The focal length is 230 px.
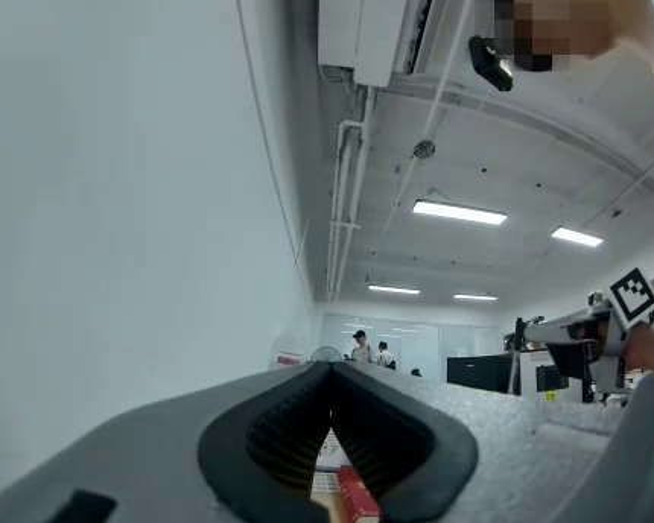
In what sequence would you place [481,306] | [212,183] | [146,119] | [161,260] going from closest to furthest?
[146,119], [161,260], [212,183], [481,306]

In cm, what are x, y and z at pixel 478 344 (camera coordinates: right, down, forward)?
(388.2, 216.6, 512.0)

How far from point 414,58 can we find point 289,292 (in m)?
2.384

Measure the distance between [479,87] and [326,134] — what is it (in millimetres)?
1665

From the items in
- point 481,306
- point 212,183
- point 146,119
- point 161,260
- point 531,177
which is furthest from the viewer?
point 481,306

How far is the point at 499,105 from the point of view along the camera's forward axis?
177.7 cm

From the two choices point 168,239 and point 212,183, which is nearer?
point 168,239

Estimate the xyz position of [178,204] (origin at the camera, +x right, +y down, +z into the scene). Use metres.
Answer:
(-0.422, -0.160, 0.577)

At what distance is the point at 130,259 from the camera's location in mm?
432

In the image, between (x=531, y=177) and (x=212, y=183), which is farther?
(x=531, y=177)

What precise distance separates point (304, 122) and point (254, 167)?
4.381ft

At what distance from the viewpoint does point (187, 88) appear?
0.477 metres

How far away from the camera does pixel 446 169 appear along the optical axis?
2864 mm

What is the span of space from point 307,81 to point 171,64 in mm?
1656

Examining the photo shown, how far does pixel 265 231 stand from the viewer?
140.9 centimetres

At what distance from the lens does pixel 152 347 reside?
1.737 ft

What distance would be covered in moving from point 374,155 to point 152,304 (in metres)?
3.013

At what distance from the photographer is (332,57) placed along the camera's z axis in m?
1.199

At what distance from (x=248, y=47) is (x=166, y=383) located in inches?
48.93

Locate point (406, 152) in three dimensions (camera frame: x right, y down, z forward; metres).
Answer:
(1.046, -1.422, 2.730)

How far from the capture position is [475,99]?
1766 mm

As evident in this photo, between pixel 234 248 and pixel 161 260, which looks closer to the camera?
pixel 161 260

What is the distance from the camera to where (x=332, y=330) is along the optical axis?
5.204 m
